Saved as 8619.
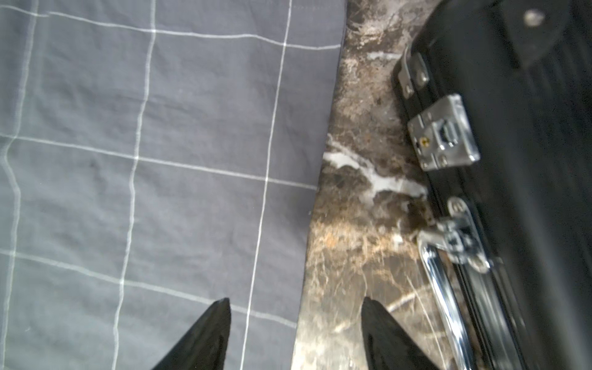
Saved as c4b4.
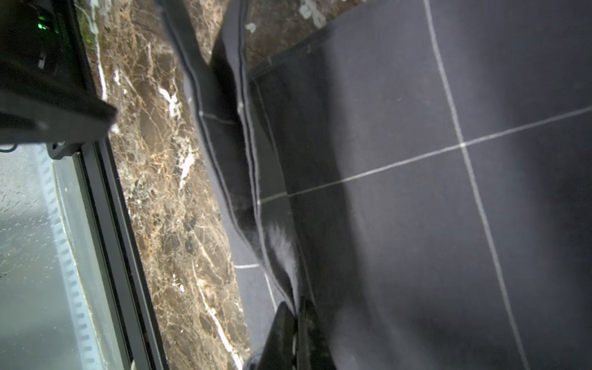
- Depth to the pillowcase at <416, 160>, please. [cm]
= 9
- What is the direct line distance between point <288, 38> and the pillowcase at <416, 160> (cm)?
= 9
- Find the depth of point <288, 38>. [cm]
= 11
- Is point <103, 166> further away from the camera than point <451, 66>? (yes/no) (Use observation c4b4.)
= yes
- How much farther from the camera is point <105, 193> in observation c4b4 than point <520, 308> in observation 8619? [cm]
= 11
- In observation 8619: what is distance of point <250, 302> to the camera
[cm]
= 15
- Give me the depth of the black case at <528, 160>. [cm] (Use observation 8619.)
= 7
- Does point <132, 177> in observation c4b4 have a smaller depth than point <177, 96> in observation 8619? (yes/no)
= no
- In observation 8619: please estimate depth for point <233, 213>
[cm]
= 15
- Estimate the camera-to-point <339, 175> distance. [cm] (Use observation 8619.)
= 14
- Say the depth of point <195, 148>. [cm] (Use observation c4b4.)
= 15
